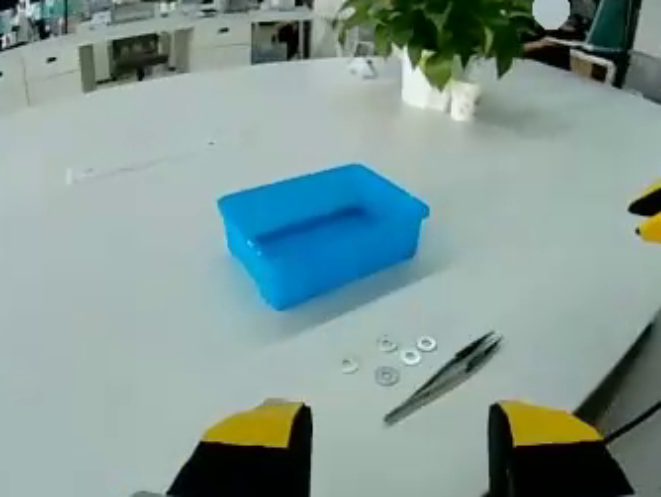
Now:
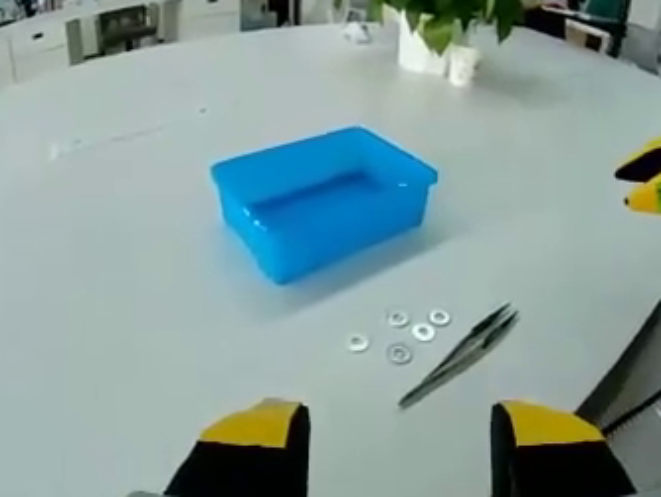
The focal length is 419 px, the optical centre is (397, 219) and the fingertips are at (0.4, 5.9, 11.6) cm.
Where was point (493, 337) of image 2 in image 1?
[476, 362]
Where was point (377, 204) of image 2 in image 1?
[372, 237]
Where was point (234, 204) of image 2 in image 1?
[239, 236]
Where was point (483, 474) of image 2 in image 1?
[477, 475]
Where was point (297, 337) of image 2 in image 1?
[292, 360]
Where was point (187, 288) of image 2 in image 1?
[192, 312]
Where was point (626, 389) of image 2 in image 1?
[609, 410]
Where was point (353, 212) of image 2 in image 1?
[350, 244]
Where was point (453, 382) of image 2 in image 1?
[436, 403]
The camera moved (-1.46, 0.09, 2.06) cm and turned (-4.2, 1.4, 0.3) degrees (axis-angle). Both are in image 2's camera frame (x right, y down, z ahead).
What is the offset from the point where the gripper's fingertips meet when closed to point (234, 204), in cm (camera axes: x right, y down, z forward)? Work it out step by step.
Same point in image 1: (239, 236)
Lens distortion: small
Without the rotation = (239, 236) rotated by (4.2, -1.4, -0.3) degrees = (227, 206)
Shift in x = 227 − 234 = -7 px, too small to triangulate
Depth ≈ 30.6 cm
Right of the camera ≈ -12.5 cm
Down from the camera ≈ -1.1 cm
From the fingertips = (right, down, depth) − fingertips = (-12.5, -1.1, 30.6) − (0.4, 5.9, 11.6) = (-12.9, -7.0, 19.0) cm
Would closing now pinch that exact spot? no
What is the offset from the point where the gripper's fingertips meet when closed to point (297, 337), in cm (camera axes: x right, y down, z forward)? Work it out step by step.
Same point in image 1: (292, 360)
Lens distortion: too large to triangulate
Depth ≈ 26.5 cm
Right of the camera ≈ -6.6 cm
Down from the camera ≈ 7.8 cm
From the fingertips = (right, down, depth) − fingertips = (-6.6, 7.8, 26.5) − (0.4, 5.9, 11.6) = (-7.0, 1.9, 14.9) cm
Would closing now pinch that exact spot? no
